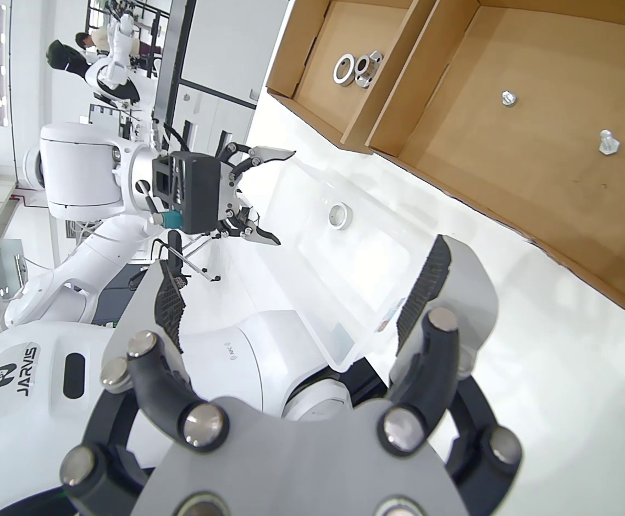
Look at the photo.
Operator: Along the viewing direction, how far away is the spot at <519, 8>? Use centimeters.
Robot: The spot at <519, 8> sits about 26 cm away.
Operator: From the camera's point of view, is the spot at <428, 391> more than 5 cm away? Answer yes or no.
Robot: Yes
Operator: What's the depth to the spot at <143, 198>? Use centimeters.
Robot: 28 cm or so.
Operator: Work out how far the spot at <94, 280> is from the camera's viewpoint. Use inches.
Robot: It's 18 in away.
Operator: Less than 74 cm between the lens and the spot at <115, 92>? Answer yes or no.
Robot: No
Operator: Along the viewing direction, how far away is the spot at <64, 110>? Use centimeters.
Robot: Estimated at 421 cm.
